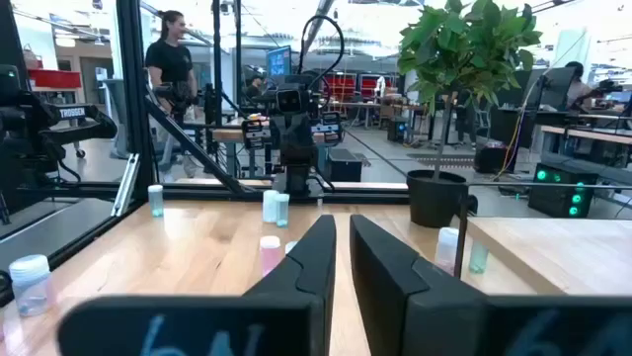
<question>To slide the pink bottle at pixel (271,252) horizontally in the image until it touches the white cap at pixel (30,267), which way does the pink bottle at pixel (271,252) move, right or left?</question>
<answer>Left</answer>
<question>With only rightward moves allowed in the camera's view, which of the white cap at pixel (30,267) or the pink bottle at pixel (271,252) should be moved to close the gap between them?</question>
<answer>The white cap</answer>
